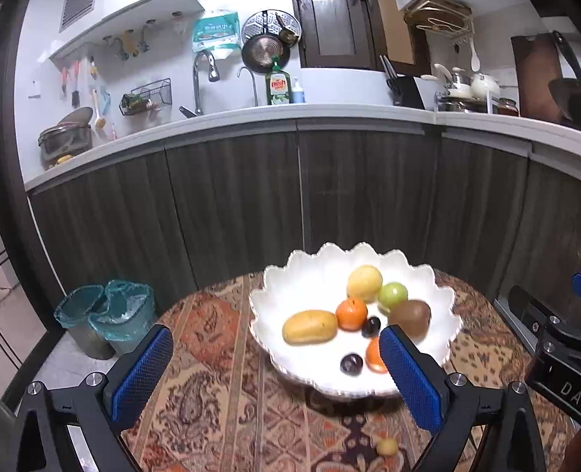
Along the camera's viewing axis, the mango near x=309, y=327 is 305 millimeters out.
The bowl near x=440, y=299 sits 306 millimeters from the camera.
The actual distance between the mango near x=309, y=327 and the surface at x=339, y=105 is close to 577 millimeters.
As for the surface at x=339, y=105 and the surface at x=285, y=207, the farther away is the surface at x=285, y=207.
The estimated depth of the surface at x=148, y=82 from the camera is 1015 millimeters.
